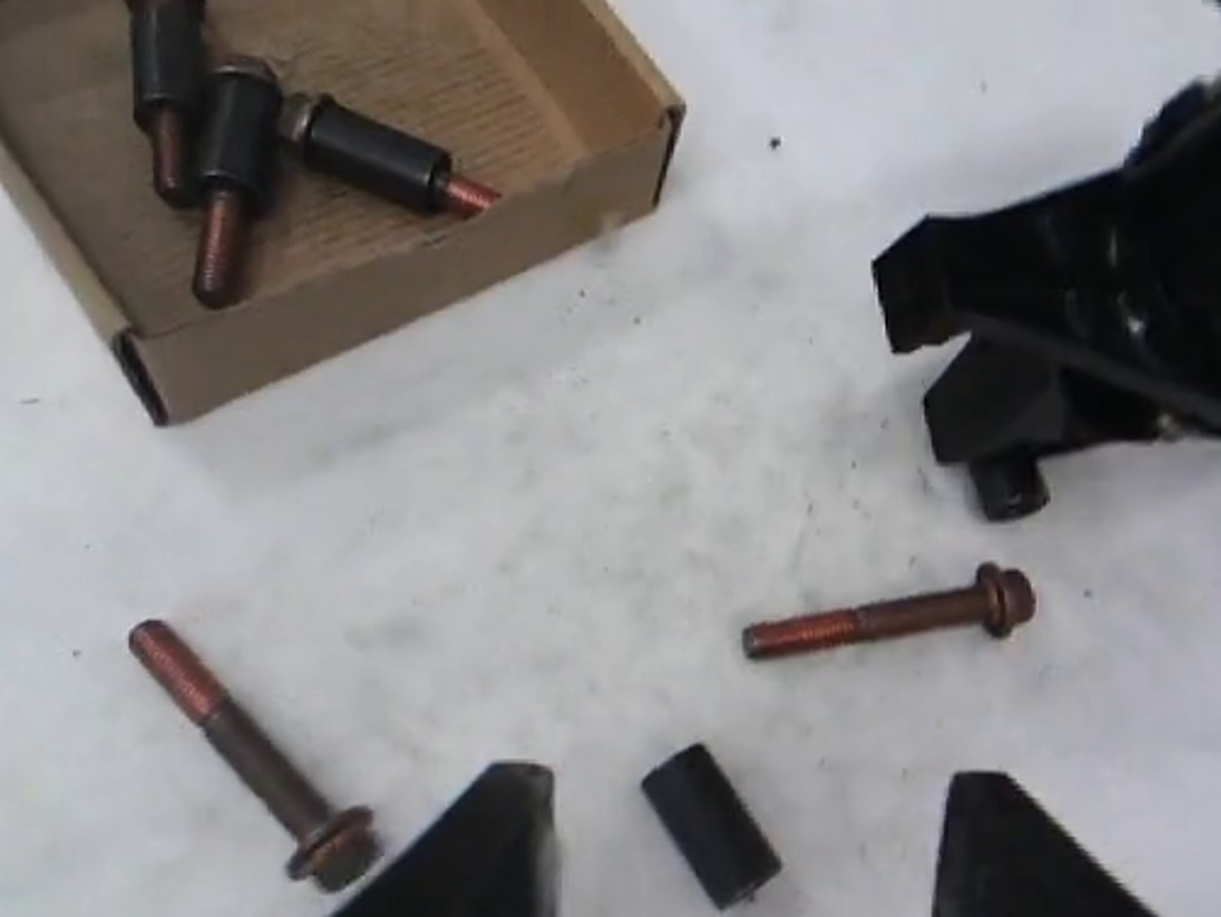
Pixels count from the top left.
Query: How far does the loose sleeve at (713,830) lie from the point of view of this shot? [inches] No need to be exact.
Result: approx. 10 inches
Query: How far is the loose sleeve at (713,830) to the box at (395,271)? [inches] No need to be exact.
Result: approx. 6 inches
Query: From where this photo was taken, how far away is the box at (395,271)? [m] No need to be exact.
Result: approx. 0.30 metres
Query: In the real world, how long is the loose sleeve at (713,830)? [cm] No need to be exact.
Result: approx. 3 centimetres
